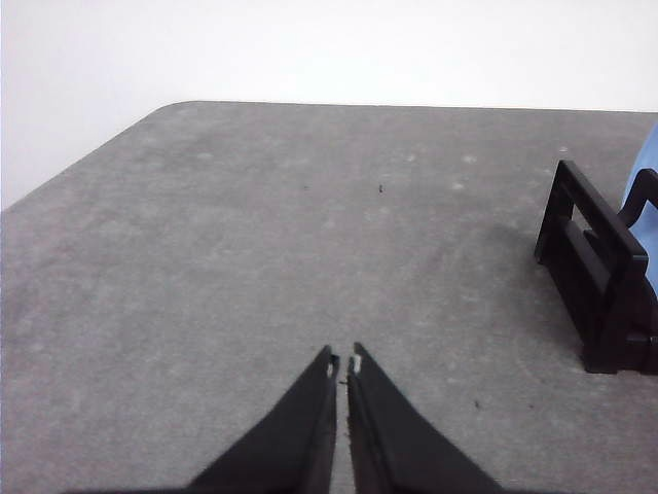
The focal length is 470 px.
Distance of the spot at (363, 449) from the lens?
87 millimetres.
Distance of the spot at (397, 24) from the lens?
638 millimetres.
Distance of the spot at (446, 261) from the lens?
358 millimetres.
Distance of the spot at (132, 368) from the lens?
273 millimetres.
